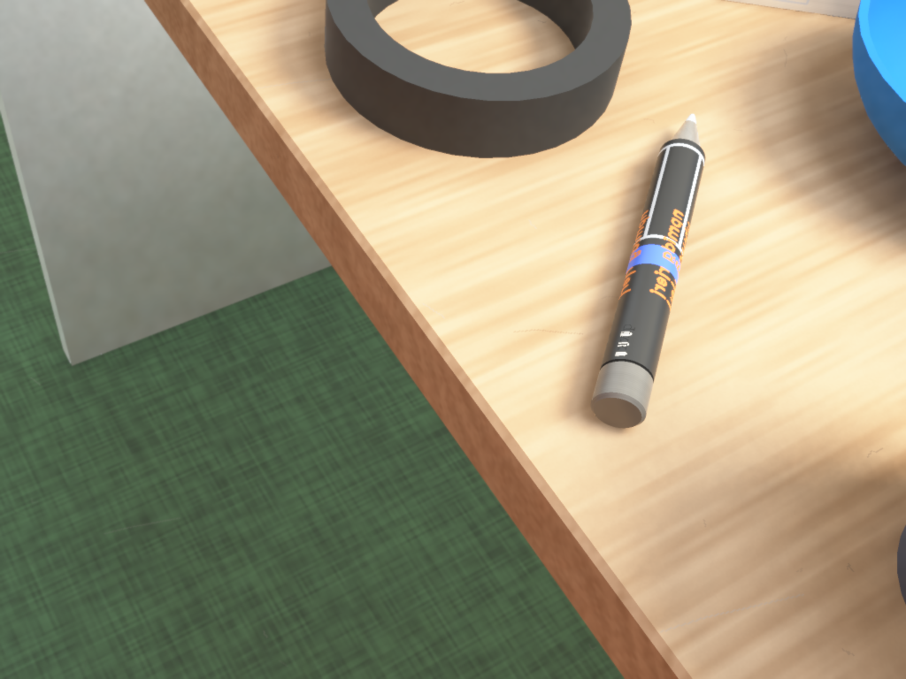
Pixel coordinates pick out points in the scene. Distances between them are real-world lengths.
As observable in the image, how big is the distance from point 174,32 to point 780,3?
0.745 feet

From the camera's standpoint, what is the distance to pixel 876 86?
1.174ft

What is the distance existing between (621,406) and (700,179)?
0.095 m

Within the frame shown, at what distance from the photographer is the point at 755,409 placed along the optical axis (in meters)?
0.322

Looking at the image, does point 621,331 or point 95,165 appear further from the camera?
point 95,165

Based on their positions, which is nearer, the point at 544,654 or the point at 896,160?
the point at 896,160

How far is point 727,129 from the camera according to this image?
394mm

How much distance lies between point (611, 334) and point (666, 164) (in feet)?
0.230

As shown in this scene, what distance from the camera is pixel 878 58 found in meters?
0.358

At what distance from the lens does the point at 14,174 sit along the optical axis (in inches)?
45.91

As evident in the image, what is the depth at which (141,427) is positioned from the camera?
3.292 ft

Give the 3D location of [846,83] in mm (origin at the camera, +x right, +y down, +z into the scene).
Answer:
(141, -92, 416)

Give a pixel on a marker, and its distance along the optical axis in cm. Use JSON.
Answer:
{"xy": [649, 283], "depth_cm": 32.7}

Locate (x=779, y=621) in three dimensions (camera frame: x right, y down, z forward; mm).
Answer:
(80, 69, 284)

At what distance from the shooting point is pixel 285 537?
3.132ft

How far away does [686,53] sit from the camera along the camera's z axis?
1.366 ft

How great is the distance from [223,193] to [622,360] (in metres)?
0.721

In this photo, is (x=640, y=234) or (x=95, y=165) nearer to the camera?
(x=640, y=234)
